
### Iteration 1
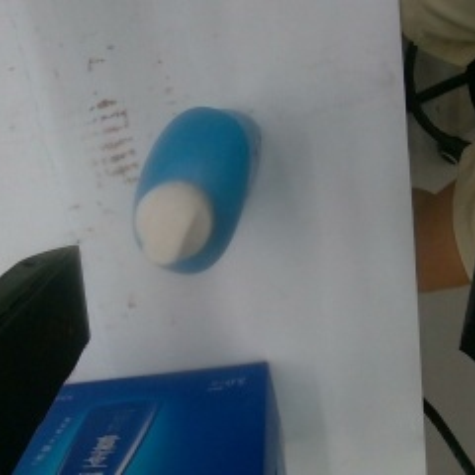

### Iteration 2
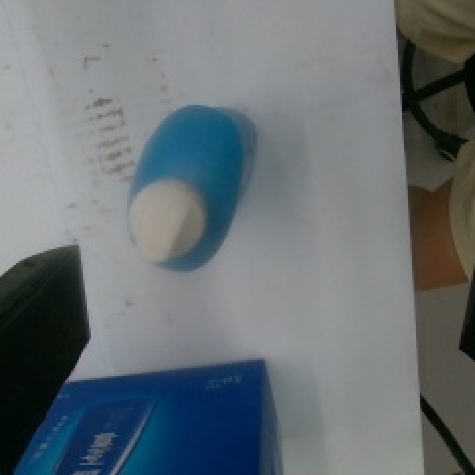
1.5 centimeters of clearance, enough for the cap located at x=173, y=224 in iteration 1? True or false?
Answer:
false
